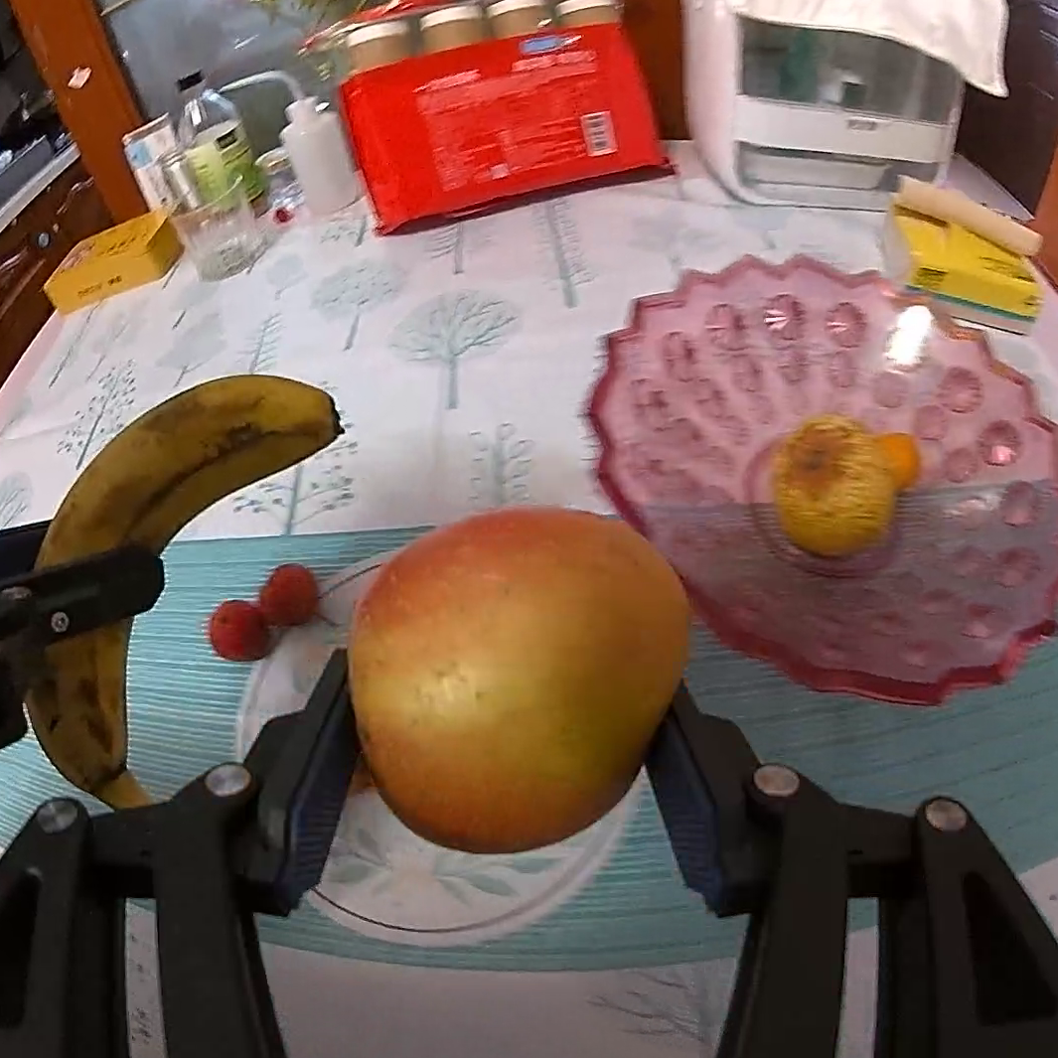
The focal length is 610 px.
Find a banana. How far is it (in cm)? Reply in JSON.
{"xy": [213, 440], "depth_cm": 14.5}
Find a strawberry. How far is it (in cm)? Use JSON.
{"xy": [290, 597], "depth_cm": 29.4}
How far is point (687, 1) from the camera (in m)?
0.408
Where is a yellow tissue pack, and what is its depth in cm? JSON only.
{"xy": [136, 251], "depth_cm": 54.8}
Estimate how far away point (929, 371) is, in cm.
30.3
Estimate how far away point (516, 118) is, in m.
0.460
